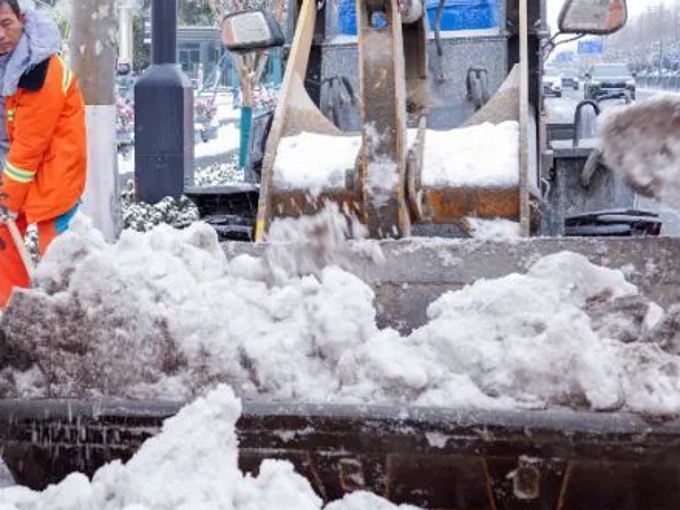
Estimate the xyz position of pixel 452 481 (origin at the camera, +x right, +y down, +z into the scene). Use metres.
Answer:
(0.30, 0.61, 3.09)

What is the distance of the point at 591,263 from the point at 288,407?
1270 mm

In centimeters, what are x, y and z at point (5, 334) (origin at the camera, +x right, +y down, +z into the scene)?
(-103, 24, 338)

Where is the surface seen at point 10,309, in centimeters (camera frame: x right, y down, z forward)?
(-102, 17, 341)

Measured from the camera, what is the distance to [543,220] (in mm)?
5146

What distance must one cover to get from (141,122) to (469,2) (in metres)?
5.45

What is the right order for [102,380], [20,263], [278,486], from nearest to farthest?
[278,486] < [102,380] < [20,263]

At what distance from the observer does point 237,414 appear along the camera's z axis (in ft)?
9.41

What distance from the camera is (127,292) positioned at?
135 inches

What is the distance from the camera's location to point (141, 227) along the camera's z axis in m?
9.42

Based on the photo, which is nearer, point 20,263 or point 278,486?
point 278,486

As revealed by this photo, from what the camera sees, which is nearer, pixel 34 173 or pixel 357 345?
pixel 357 345

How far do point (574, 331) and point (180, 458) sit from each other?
1.20 metres

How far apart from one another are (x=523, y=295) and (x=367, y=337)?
488 millimetres

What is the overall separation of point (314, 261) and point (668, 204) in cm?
149

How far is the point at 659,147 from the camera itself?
4506 millimetres

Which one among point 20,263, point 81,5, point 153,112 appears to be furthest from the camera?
point 153,112

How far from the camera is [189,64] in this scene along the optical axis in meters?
52.3

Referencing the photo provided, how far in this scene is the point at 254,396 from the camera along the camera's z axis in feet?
10.5

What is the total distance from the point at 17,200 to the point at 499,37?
274 cm

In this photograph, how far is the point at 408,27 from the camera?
5.46 metres

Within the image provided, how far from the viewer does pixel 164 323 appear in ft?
11.1
